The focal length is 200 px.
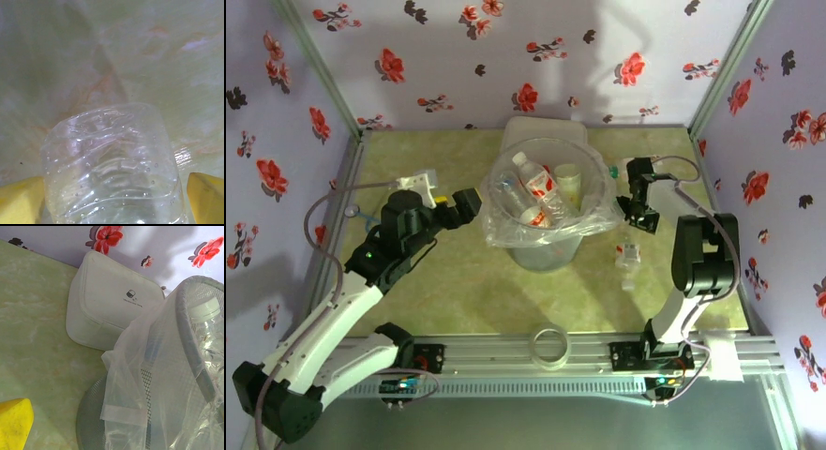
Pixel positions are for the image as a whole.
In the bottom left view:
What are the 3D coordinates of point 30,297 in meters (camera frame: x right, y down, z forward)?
(-0.177, -0.090, 0.437)

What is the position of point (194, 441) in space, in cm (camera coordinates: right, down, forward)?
(5.8, 7.2, 13.2)

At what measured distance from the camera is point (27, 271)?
470mm

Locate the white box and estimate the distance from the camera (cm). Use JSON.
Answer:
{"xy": [110, 305], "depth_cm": 41.7}

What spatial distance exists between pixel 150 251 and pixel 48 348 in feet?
1.380

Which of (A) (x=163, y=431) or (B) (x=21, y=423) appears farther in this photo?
(A) (x=163, y=431)

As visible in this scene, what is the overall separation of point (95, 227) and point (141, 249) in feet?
0.490

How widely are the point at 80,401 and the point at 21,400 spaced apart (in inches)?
11.55

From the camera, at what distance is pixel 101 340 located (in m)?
0.427

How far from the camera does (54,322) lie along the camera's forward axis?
1.425ft

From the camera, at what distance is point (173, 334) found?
15.7 cm

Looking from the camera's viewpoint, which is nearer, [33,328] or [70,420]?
[70,420]

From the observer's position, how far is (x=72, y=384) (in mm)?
382

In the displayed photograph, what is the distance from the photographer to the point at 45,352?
38.8cm

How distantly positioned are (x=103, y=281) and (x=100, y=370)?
19.9cm

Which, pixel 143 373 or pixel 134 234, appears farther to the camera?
pixel 134 234

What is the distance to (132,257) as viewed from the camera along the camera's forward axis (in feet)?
1.967

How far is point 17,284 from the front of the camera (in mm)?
437
